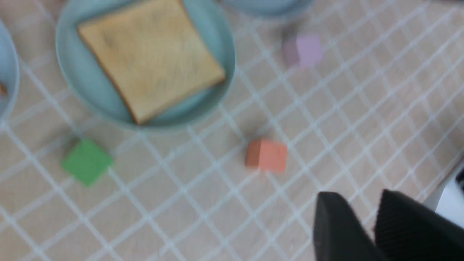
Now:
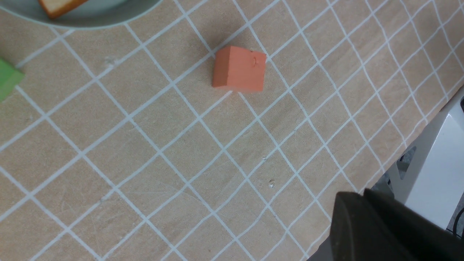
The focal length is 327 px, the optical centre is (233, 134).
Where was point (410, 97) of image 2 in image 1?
[409, 174]
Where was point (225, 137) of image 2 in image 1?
[254, 205]
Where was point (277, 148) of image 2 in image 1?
[296, 215]
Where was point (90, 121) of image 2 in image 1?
[156, 192]
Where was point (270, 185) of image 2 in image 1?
[291, 245]
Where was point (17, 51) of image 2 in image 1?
[112, 143]
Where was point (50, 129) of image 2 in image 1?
[128, 199]
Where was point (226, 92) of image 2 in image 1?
[255, 169]
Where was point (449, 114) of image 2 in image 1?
[446, 189]
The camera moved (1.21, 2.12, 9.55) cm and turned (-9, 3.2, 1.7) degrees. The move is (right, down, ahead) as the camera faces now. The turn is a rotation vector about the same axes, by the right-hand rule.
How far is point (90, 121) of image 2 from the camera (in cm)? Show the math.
In image 1: (156, 192)
Lens distortion: small
Corrected for the turn = (156, 192) rotated by (9, -3.2, -1.7) degrees = (139, 143)
Disparity in x = 139 − 90 = 49 px
Pixels from centre = 139 − 233 = -94 px
Depth = (focal length × move right − pixels from centre × move ahead) ÷ disparity = (327 × 1.21 − (-94) × 9.55) ÷ 49 = (395.67 − (-897.7)) ÷ 49 = 1293.37 ÷ 49 = 26.4 cm
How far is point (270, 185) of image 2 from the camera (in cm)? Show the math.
In image 1: (291, 245)
Lens distortion: small
Corrected for the turn = (291, 245) rotated by (9, -3.2, -1.7) degrees = (273, 188)
Disparity in x = 273 − 270 = 3 px, too small to triangulate
Estimated depth ≈ 35.0 cm
